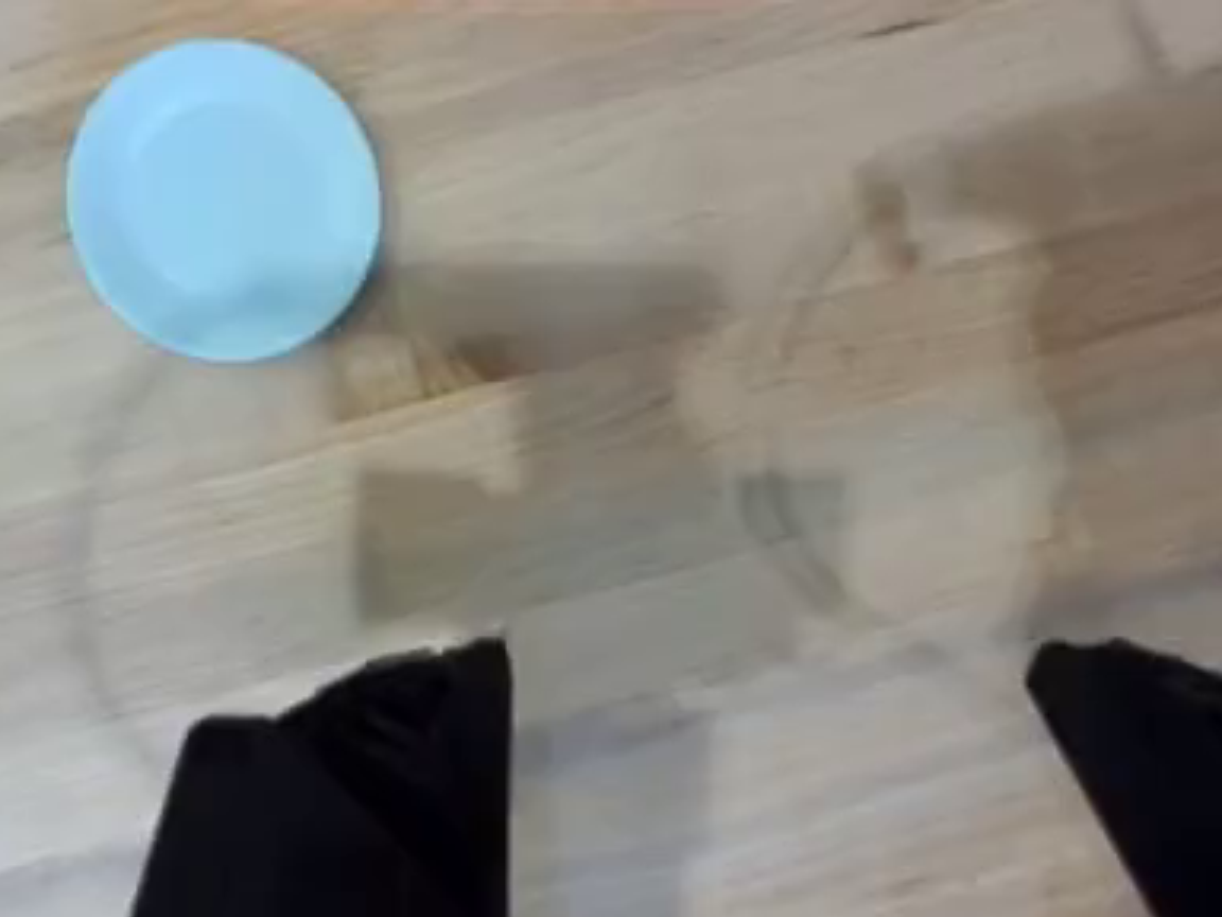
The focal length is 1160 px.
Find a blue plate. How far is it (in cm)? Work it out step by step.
Position in the image: (224, 199)
Opposite edges: (65, 200), (380, 200)
Apparent span = 380 − 65 = 315 px
Physical span ≈ 11.6 cm
Depth = focal length × physical span / apparent span = 1160 × 11.6 / 315 = 42.7 cm
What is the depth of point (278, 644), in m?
0.46
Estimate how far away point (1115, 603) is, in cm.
48.3
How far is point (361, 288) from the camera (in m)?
0.45
